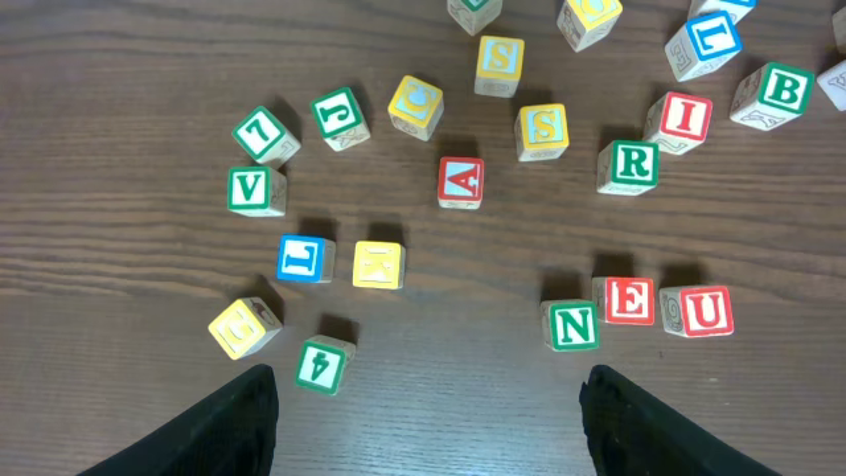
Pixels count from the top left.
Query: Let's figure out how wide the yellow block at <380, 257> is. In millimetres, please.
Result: The estimated width of the yellow block at <380, 257> is 33 millimetres.
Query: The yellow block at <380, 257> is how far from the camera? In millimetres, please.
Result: The yellow block at <380, 257> appears at a camera distance of 286 millimetres.
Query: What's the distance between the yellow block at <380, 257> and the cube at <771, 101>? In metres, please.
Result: The distance from the yellow block at <380, 257> to the cube at <771, 101> is 0.277 metres.
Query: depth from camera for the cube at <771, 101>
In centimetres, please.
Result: In camera coordinates, the cube at <771, 101> has a depth of 27.9 centimetres.
